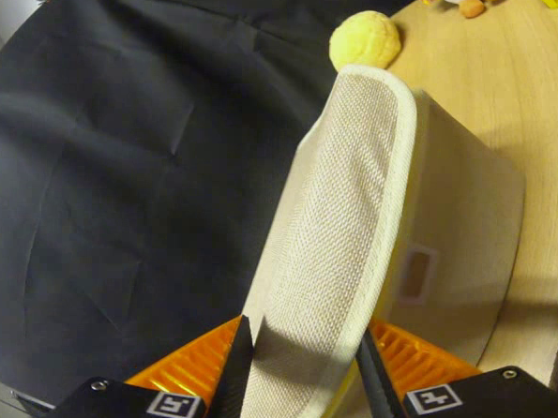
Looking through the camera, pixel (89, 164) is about 828 mm away.
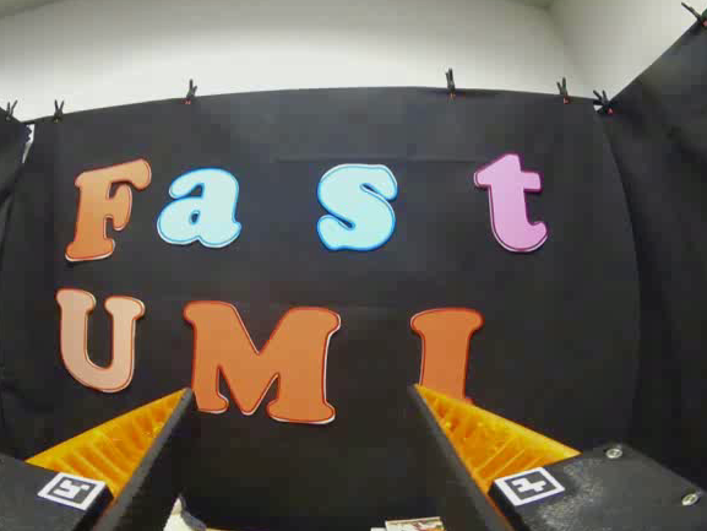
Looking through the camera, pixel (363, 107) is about 1104 mm away.
